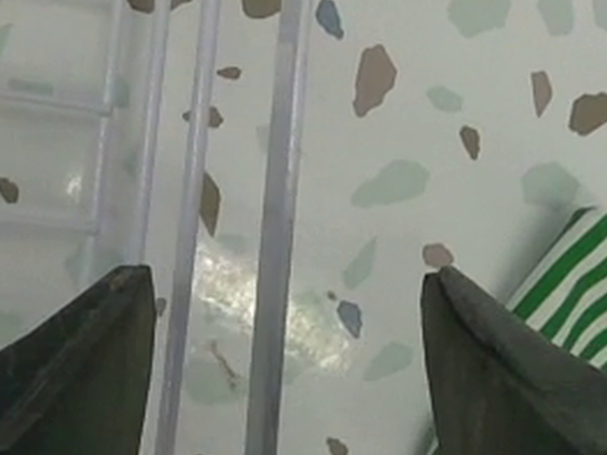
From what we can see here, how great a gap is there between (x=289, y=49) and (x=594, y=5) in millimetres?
101

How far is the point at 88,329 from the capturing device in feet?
0.370

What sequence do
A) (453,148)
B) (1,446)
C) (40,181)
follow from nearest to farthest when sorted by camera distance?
(1,446) → (40,181) → (453,148)

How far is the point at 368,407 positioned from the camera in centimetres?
26.6

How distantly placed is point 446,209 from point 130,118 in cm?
9.6

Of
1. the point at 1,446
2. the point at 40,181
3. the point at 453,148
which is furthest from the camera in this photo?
the point at 453,148

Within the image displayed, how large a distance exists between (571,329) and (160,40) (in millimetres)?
144

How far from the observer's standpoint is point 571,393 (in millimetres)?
92

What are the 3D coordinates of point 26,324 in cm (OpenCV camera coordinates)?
(-7.1, 2.5, 23.5)

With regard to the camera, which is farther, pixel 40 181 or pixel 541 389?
pixel 40 181

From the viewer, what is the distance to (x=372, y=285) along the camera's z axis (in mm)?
264

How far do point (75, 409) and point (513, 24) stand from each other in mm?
212

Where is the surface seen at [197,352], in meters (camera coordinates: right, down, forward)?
(-0.029, 0.034, 0.250)

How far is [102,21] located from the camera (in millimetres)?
234

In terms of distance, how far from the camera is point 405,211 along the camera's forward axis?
0.265 metres

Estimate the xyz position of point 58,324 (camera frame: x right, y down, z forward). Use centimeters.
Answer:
(-3.1, 1.2, 11.5)

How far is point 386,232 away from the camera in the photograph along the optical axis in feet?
0.867

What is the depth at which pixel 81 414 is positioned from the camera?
9.9 centimetres

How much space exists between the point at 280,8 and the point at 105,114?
2.23 inches

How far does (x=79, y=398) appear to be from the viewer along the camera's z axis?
0.098m

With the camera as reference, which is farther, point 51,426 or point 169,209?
point 169,209

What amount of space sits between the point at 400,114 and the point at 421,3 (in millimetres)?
33
